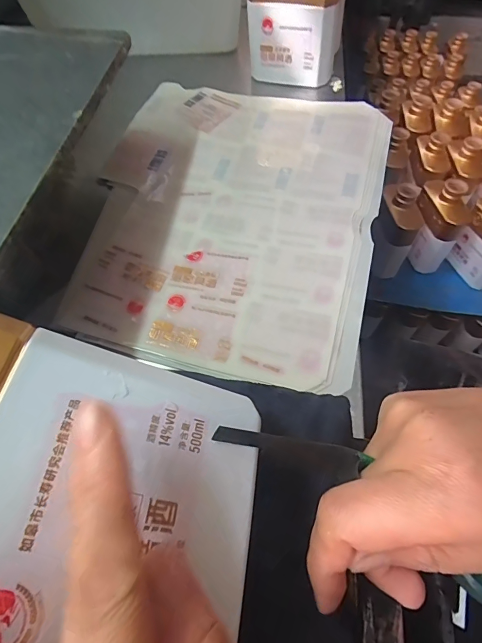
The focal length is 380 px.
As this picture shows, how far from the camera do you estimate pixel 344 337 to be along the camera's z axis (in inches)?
12.77

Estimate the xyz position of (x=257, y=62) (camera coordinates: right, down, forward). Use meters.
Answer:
(0.023, -0.350, 0.522)

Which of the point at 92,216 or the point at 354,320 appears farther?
the point at 92,216

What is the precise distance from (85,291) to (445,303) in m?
0.66

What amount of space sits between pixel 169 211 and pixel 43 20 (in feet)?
1.26

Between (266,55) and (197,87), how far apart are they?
0.10m

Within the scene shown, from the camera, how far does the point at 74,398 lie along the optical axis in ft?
0.41

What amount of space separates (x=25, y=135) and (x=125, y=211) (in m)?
0.13

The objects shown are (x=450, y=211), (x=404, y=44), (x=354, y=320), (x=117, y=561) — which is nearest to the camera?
(x=117, y=561)

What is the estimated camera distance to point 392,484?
13.0 centimetres

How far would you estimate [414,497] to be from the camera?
0.12 meters

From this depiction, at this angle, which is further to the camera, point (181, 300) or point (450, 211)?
point (450, 211)

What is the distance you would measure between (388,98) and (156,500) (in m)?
0.94

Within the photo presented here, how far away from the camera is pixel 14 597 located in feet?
0.33

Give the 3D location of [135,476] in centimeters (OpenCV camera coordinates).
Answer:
(-3.4, 5.0, 12.4)

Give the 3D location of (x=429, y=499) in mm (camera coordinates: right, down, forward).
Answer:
(60, 56, 122)

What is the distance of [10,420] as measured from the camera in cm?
11.5

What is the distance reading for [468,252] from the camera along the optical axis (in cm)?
73.2

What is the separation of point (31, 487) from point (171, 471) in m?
0.04

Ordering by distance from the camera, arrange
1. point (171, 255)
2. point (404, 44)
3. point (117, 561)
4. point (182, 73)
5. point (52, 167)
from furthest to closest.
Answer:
point (404, 44) > point (182, 73) > point (171, 255) > point (52, 167) > point (117, 561)

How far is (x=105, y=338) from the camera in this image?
334mm

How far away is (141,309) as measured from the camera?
35.2 cm
